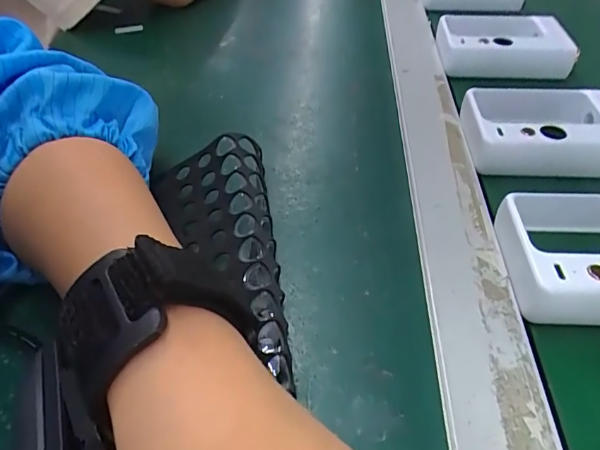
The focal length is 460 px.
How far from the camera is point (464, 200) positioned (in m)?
0.254

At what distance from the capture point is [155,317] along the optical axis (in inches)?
4.51

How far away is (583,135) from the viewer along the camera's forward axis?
25.9 centimetres

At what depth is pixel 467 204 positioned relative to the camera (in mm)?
252

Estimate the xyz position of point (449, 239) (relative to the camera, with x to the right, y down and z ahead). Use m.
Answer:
(0.078, 0.007, 0.239)

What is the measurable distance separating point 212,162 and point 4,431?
0.144 m

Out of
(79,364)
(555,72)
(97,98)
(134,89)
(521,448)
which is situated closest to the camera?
(79,364)

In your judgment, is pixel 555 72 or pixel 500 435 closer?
pixel 500 435

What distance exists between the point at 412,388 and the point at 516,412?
1.56 inches

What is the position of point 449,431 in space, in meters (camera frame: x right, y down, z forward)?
(0.055, 0.077, 0.171)

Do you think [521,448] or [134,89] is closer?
[521,448]

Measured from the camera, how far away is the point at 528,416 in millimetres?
175

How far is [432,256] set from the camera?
23.3 cm

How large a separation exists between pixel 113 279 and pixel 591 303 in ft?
0.612

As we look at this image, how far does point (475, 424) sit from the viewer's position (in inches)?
6.84

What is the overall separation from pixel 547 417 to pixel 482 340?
0.036 m

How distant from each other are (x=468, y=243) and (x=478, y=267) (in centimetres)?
1.6

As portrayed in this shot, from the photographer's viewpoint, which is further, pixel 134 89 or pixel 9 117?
pixel 134 89

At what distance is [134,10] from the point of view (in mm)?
383

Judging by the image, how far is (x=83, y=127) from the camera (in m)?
0.190

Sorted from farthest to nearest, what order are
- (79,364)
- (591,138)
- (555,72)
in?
(555,72) > (591,138) > (79,364)

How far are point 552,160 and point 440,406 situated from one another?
0.164m

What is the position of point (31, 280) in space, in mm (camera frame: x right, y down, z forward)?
(-123, 25, 213)
